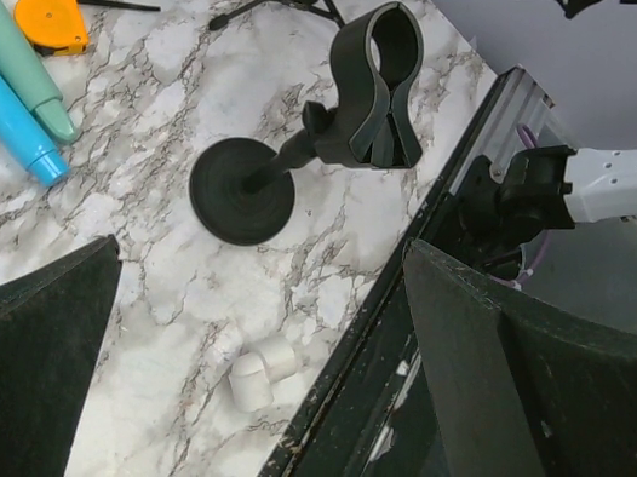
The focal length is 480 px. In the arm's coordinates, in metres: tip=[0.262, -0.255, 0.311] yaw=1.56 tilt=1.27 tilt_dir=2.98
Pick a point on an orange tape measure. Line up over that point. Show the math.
Orange tape measure: pixel (50, 19)
Spot straight below the gripper: (122, 324)
Error right in the image ≈ -0.095 m
Error up in the image ≈ 0.255 m
Image right, in the arm's axes = (cos(yaw), sin(yaw)) = (cos(1.56), sin(1.56)) = (0.011, 1.000)
Image up, in the arm's axes = (-sin(yaw), cos(yaw)) = (-1.000, 0.011)
Move = error right × image right + error up × image up = -0.095 × (0.011, 1.000) + 0.255 × (-1.000, 0.011) = (-0.256, -0.092) m
Goal = tip + move = (0.262, -0.255) + (-0.256, -0.092) = (0.006, -0.347) m
Length of the move = √((-0.256)² + (-0.092)²) = 0.272 m
Lined up before the move (within 0.02 m)? 0.272 ≥ 0.02, so no
